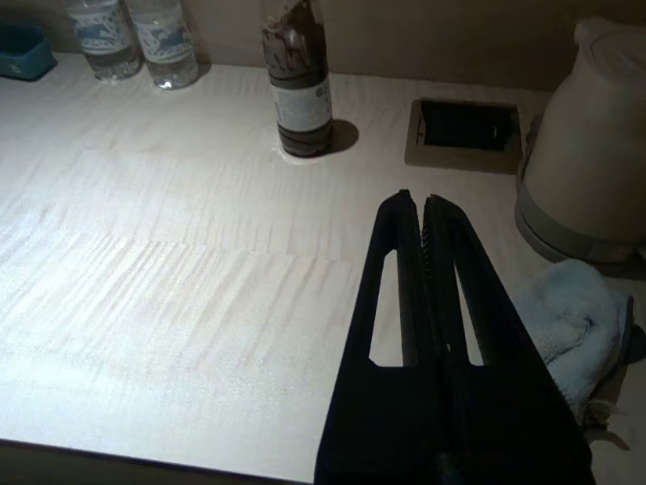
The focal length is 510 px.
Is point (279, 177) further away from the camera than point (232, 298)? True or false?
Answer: true
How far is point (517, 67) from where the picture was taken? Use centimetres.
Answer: 62.4 centimeters
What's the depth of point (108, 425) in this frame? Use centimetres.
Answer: 40.4 centimeters
